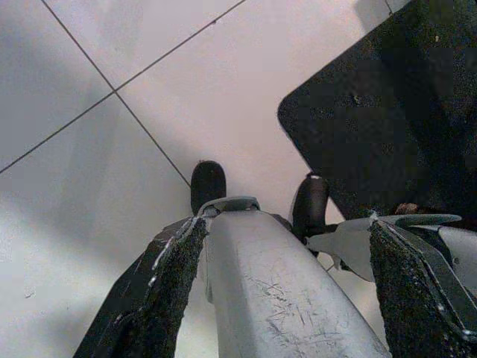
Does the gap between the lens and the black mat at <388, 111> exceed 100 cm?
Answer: nope
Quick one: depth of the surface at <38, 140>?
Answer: 54.5 cm
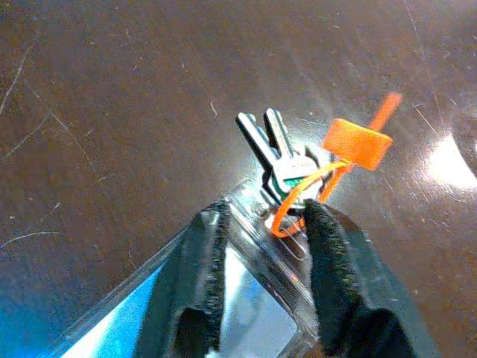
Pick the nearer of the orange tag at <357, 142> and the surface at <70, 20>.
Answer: the orange tag at <357, 142>
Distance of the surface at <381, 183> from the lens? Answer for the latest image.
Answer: 15.0 cm
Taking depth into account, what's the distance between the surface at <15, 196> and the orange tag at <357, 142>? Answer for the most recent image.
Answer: 13.8 cm
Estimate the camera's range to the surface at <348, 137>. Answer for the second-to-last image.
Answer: 67.8 cm
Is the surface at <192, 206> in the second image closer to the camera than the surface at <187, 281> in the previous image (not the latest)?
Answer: nope
